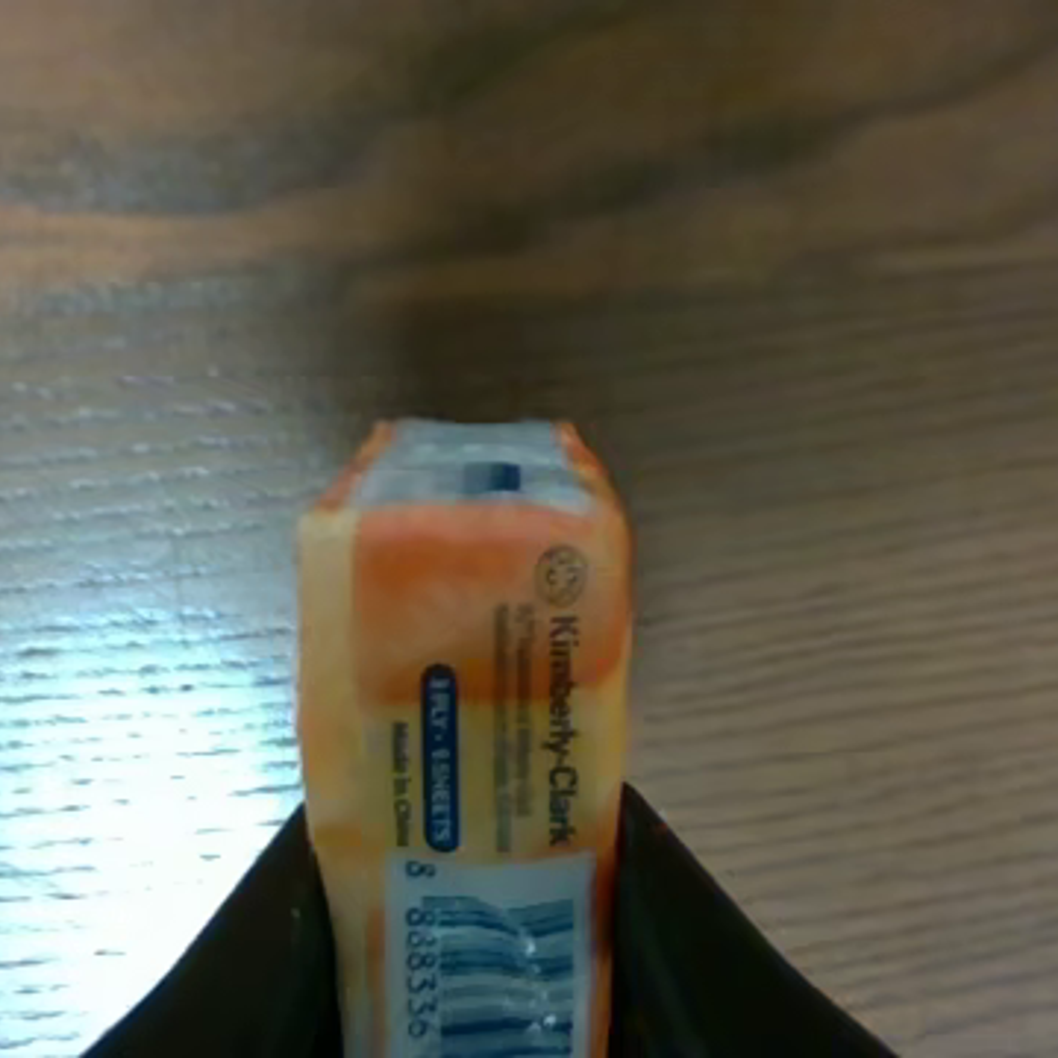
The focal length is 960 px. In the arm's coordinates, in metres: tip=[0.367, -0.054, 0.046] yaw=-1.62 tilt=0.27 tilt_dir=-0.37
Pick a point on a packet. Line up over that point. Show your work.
Packet: at (465, 545)
Spot straight below the gripper: (444, 874)
Gap right in the image ≈ 0.000 m
Gap up in the image ≈ 0.038 m
Image right, in the arm's axes = (cos(yaw), sin(yaw)) = (cos(-1.62), sin(-1.62)) = (-0.049, -0.999)
Image up, in the arm's axes = (-sin(yaw), cos(yaw)) = (0.999, -0.049)
Move = gap right × image right + gap up × image up = 0.000 × (-0.049, -0.999) + 0.038 × (0.999, -0.049) = (0.038, -0.002) m
Goal = tip + move = (0.367, -0.054) + (0.038, -0.002) = (0.405, -0.056) m
Length of the move = √(0.038² + (-0.002)²) = 0.038 m
Lined up already (within 0.02 m)? 0.038 ≥ 0.02, so no
